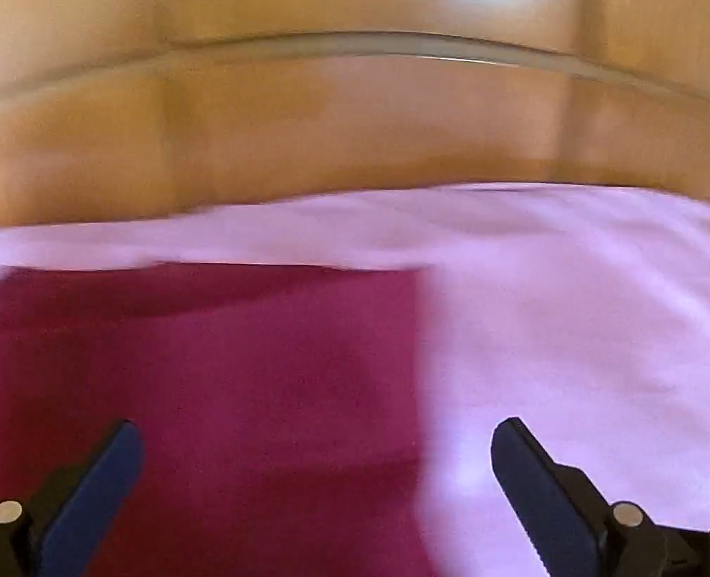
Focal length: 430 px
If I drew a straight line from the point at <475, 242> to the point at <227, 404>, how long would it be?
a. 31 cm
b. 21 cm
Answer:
b.
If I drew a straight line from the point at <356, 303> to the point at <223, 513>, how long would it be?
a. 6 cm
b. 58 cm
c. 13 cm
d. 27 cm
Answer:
c.
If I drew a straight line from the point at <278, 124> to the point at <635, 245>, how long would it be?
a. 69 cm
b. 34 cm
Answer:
b.
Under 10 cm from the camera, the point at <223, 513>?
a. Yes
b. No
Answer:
b.
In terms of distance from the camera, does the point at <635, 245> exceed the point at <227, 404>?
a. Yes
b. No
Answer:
a.
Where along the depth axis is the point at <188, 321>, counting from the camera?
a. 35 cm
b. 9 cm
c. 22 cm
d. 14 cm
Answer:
c.
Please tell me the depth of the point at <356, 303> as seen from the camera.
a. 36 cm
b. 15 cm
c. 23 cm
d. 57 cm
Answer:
c.
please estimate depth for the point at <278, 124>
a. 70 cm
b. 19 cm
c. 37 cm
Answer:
c.
